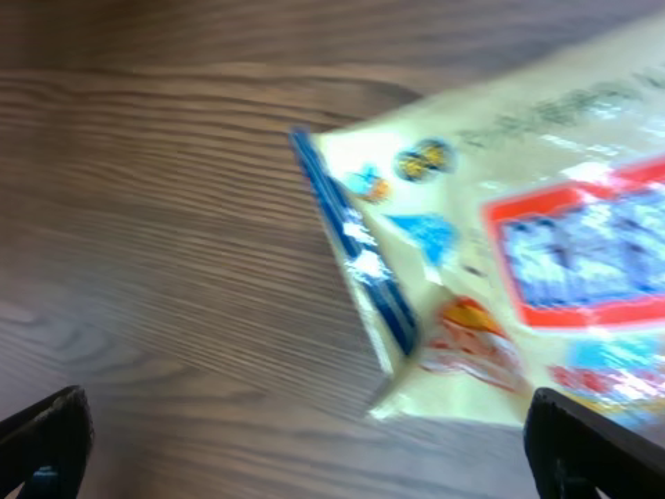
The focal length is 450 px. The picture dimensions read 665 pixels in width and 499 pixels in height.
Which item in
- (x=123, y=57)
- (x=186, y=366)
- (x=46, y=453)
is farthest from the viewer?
(x=186, y=366)

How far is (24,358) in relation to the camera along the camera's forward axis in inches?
12.53

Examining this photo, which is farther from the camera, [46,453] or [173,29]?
[173,29]

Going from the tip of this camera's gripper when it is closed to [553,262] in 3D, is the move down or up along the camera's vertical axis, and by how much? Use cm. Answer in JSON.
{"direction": "up", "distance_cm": 3.1}

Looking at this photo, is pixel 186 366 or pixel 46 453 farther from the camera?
pixel 186 366

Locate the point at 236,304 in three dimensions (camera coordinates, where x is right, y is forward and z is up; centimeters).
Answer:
(-5.1, 23.4, -2.9)

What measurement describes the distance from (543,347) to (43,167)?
0.954ft

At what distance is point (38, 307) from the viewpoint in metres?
0.300

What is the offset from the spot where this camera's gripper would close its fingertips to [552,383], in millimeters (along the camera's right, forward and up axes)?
(78, 57, -10)

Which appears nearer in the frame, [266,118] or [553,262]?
[553,262]

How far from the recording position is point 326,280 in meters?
0.211

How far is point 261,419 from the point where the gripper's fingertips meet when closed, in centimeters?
16.3

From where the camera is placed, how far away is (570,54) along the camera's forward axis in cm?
15.8

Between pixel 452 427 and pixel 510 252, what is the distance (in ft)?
0.318

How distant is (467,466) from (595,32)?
0.584ft

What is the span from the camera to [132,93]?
9.19 inches

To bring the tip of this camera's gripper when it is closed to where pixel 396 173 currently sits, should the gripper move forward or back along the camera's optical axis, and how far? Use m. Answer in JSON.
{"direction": "forward", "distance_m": 0.066}

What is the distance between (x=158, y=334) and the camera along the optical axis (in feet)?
0.853

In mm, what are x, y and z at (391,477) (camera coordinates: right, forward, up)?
(28, 219, -110)

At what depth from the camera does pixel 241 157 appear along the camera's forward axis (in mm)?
215

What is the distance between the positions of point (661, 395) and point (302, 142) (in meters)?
0.158

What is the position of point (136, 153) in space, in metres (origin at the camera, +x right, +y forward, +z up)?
(-0.108, 0.240, 0.053)

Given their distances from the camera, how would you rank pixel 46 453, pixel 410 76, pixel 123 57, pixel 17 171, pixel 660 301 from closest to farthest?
pixel 46 453 → pixel 660 301 → pixel 410 76 → pixel 123 57 → pixel 17 171

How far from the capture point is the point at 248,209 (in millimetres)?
220

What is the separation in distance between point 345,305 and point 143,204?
12.8 centimetres

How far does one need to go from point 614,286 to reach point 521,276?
24 millimetres

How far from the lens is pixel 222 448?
0.849ft
